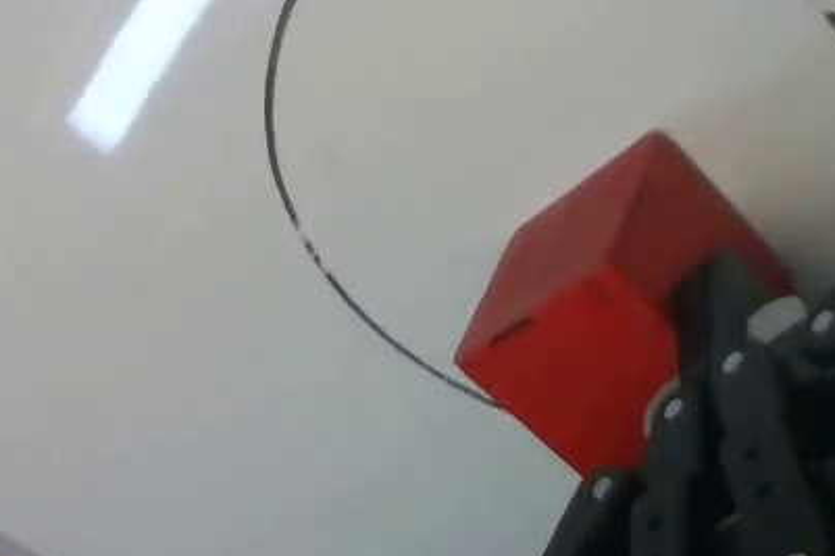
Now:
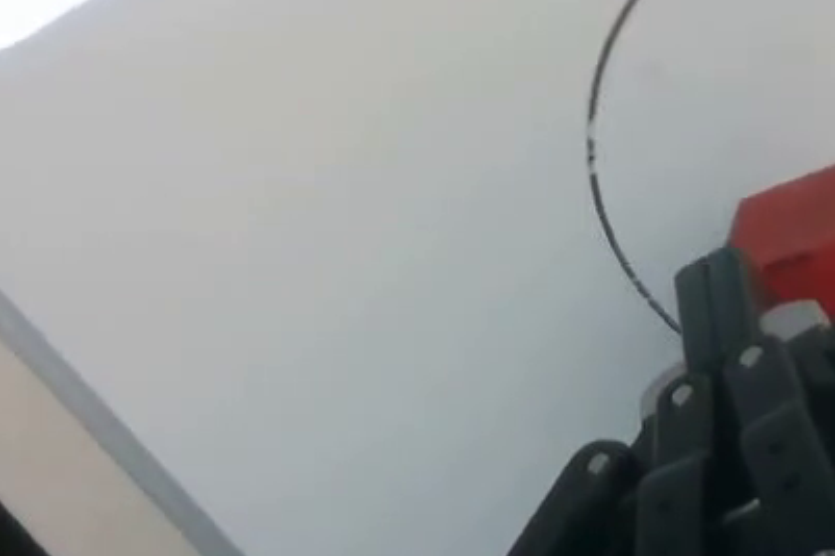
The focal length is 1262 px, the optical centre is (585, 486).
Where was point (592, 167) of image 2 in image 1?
[323, 267]
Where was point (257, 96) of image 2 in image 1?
[7, 278]
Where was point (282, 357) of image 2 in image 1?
[165, 499]
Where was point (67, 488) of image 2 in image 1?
out of view
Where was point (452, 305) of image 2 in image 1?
[277, 422]
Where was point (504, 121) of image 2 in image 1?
[222, 244]
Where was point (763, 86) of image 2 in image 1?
[437, 146]
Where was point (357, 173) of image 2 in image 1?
[127, 325]
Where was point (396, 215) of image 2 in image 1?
[182, 354]
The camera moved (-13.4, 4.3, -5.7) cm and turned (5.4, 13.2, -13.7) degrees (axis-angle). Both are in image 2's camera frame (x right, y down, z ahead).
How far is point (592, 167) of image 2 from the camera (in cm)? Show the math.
In image 1: (323, 267)
Lens distortion: small
Corrected for the turn = (323, 267) rotated by (-5.4, -13.2, 13.7) degrees = (59, 281)
Shift in x = 59 - 592 = -533 px
Pixels from centre = 59 - 585 = -526 px
Depth = (focal length * move right - pixels from centre * move ahead) / shift = (1262 * (-13.4) - (-526) * (-5.7)) / (-533) = (-16910.8 - 2998.2) / (-533) = -19909 / (-533) = 37.4 cm
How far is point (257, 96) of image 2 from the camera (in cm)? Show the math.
In image 1: (7, 278)
Lens distortion: small
Corrected for the turn = (7, 278) rotated by (-5.4, -13.2, 13.7) degrees = (-312, 193)
Shift in x = -312 - 257 = -569 px
Pixels from centre = -312 - 585 = -897 px
Depth = (focal length * move right - pixels from centre * move ahead) / shift = (1262 * (-13.4) - (-897) * (-5.7)) / (-569) = (-16910.8 - 5112.9) / (-569) = -22023.7 / (-569) = 38.7 cm
